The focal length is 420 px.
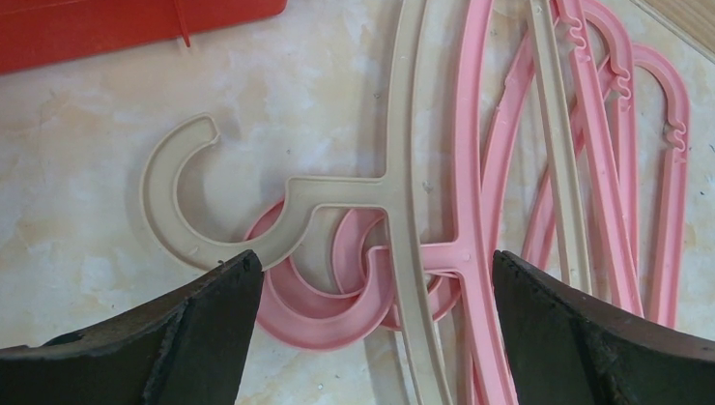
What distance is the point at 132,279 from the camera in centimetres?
20.0

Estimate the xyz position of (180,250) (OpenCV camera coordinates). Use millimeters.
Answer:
(-84, 23, 202)

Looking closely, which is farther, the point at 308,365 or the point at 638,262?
the point at 638,262

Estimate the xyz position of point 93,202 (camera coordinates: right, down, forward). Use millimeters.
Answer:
(-125, 0, 202)

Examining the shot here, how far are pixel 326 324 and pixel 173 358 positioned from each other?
4.95 inches

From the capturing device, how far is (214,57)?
9.06 inches

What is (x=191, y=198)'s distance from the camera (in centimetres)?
21.3

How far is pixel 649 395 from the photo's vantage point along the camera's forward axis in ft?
0.21

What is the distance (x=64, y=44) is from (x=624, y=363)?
23.7cm

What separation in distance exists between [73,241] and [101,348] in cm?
15.8

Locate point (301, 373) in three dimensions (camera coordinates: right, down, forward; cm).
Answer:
(-2.8, 8.6, 21.0)

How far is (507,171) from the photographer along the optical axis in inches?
9.86

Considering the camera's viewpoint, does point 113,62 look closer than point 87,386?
No

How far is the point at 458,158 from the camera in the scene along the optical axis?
239 mm

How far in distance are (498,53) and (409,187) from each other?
4.93 inches

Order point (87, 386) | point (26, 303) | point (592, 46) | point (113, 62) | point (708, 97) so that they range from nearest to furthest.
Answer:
point (87, 386) → point (26, 303) → point (113, 62) → point (592, 46) → point (708, 97)

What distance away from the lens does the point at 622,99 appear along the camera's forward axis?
0.921 ft

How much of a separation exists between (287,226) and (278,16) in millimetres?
125

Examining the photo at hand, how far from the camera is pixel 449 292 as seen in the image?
0.23 metres

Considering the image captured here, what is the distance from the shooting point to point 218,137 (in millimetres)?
222

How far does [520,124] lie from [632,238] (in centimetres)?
10.3

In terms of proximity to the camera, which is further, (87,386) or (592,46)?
(592,46)

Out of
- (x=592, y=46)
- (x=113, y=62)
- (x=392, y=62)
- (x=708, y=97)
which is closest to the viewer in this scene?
(x=113, y=62)
